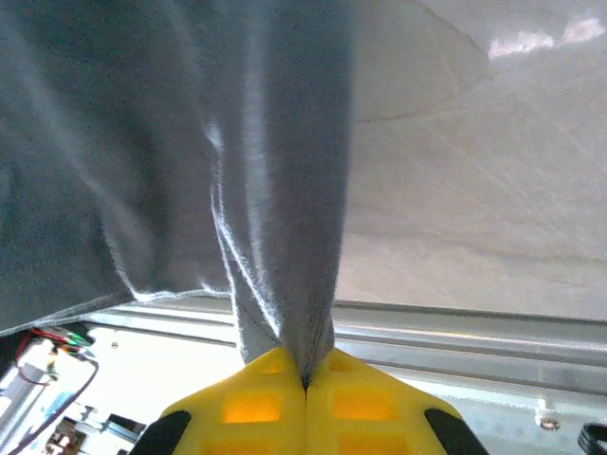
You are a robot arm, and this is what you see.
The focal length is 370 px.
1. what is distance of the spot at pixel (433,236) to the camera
12.3 centimetres
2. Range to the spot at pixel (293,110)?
9.8 centimetres
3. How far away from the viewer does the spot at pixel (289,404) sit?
6.4 centimetres
